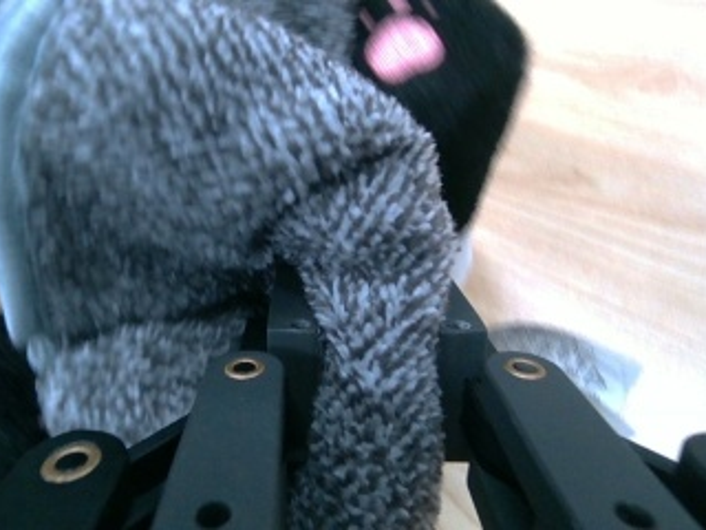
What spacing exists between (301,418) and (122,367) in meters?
0.041

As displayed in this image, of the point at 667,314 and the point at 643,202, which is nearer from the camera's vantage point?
the point at 667,314

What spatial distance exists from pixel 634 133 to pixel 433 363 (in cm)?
18.0

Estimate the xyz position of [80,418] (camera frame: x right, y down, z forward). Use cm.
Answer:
(-5.4, 3.0, 9.0)

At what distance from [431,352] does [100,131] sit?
0.064 m

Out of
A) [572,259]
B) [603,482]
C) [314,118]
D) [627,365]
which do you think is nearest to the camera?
[603,482]

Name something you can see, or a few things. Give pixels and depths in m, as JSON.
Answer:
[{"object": "grey knitted sock", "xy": [215, 199], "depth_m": 0.081}]

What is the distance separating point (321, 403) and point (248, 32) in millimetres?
60

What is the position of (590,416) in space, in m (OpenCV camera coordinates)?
(0.031, 0.020, 0.064)

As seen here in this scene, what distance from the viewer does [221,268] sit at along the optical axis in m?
0.090

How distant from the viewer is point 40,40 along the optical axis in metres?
0.070

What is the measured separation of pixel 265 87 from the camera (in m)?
0.074

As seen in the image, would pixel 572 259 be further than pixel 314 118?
Yes

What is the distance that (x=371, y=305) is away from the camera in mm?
78

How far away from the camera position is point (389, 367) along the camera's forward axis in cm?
7.6

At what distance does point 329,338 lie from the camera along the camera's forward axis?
0.257 ft

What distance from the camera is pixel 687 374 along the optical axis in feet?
0.520

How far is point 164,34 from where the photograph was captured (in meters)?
0.072
